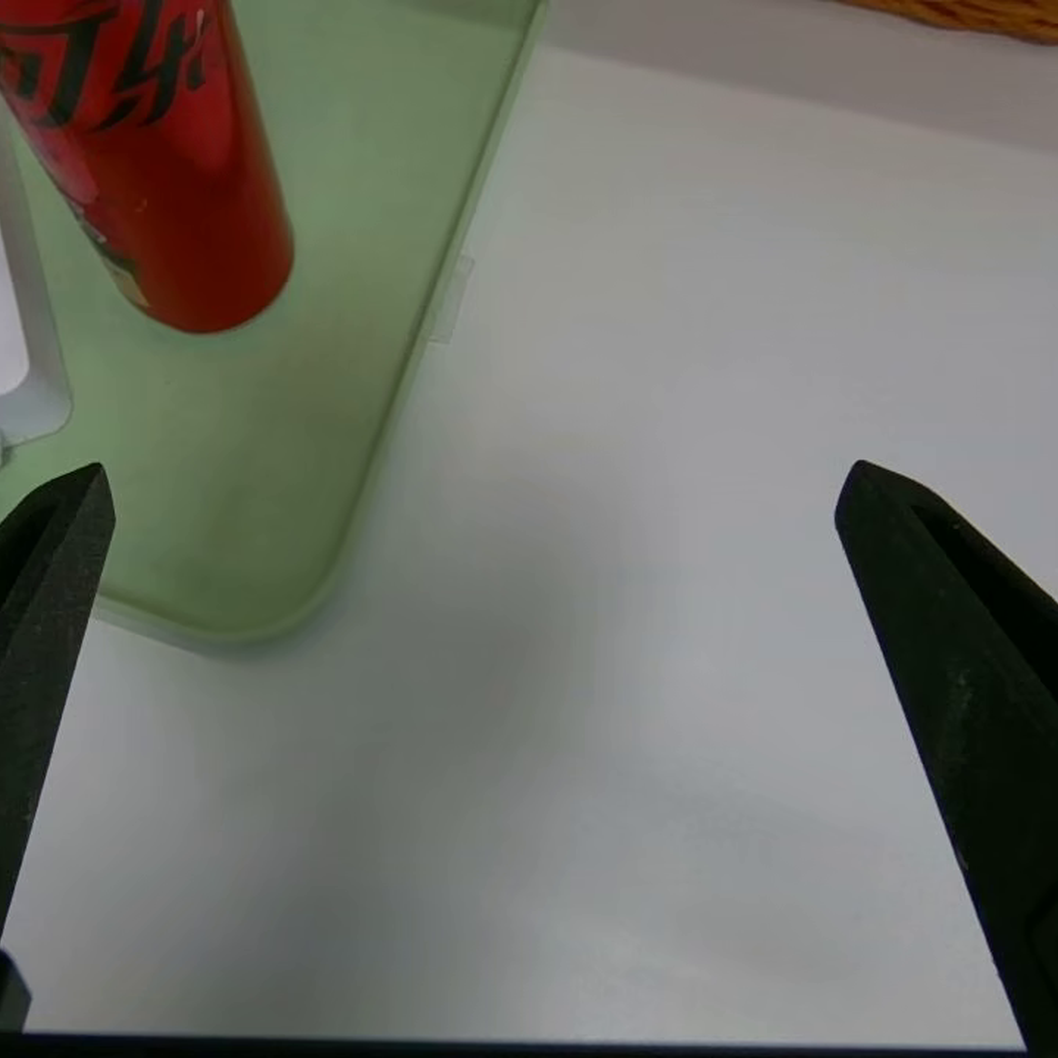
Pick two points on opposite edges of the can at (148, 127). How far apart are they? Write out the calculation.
Actual size: about 5.3 cm
Endpoints: (56, 185), (247, 67)
Apparent size = sqrt((247 - 56)^2 + (185 - 67)^2) = 225 px
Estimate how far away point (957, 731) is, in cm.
9.1
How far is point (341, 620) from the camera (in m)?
0.270
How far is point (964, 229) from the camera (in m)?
0.288
